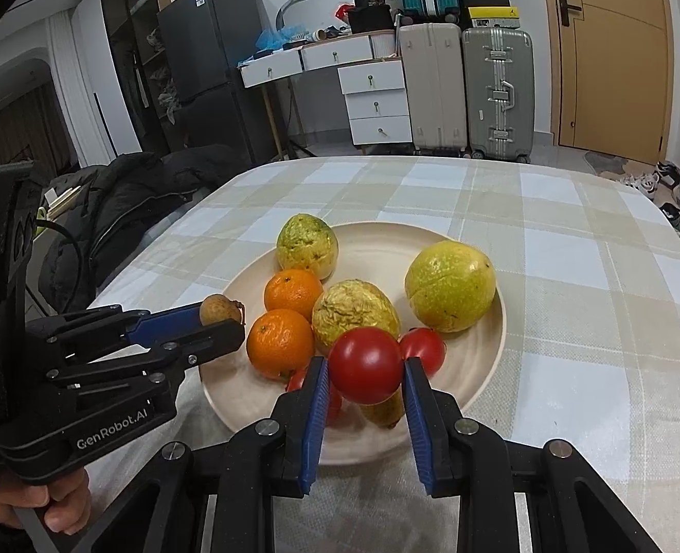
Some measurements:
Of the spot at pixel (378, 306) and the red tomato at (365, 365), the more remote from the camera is the spot at pixel (378, 306).
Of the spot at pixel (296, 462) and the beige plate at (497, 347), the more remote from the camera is the beige plate at (497, 347).
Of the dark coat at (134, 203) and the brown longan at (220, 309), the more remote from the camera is the dark coat.
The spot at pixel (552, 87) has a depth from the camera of 191.5 centimetres.
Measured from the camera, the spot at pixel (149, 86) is 233.0 centimetres away.
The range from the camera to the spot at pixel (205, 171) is 84.8 centimetres.
